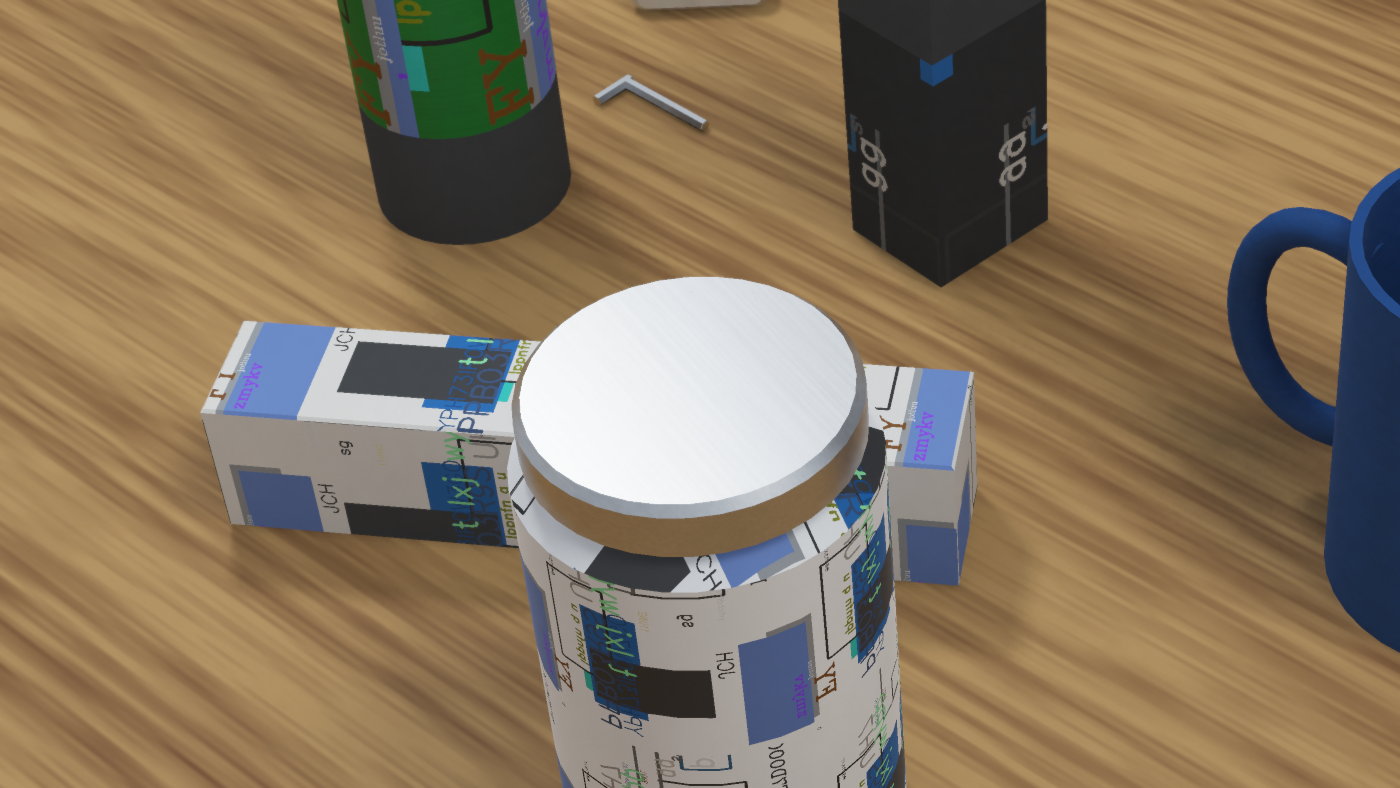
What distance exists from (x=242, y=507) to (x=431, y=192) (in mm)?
126

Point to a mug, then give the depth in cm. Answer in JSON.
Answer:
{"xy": [1360, 389], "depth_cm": 69.1}

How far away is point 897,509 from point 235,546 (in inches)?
7.20

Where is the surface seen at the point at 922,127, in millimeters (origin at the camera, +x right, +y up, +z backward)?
(62, 74, -810)

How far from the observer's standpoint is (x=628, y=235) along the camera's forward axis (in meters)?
0.876

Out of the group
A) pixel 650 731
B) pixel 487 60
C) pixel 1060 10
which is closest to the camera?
pixel 650 731

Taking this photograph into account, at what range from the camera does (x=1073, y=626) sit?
2.439 feet

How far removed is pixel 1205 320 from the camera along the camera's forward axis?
82.5 centimetres

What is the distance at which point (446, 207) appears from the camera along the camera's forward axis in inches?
34.25

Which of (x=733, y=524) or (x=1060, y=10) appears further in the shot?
(x=1060, y=10)

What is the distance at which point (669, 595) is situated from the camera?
1.954 ft

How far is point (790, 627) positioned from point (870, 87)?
25.4 centimetres

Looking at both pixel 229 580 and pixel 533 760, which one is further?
pixel 229 580

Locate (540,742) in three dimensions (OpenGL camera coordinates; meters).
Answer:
(-0.040, -0.087, -0.730)

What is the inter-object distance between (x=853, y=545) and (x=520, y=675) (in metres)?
0.164

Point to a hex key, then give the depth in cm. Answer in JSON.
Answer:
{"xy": [652, 99], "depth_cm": 92.1}

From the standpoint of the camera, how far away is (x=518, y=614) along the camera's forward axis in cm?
76.3

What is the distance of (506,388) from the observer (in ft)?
2.509

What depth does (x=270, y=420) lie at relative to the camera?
76.6 centimetres
